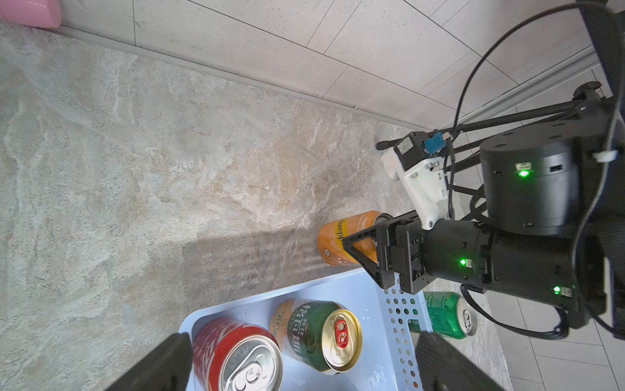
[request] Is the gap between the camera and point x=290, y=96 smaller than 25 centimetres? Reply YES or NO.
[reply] NO.
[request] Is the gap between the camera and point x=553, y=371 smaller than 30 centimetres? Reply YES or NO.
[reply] NO.
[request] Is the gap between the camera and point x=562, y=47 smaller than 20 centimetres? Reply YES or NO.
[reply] NO.
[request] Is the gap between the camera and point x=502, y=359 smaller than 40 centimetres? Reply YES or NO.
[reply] NO.
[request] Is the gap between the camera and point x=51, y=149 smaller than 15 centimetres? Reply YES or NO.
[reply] NO.
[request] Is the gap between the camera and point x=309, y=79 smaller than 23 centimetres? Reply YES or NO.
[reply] NO.
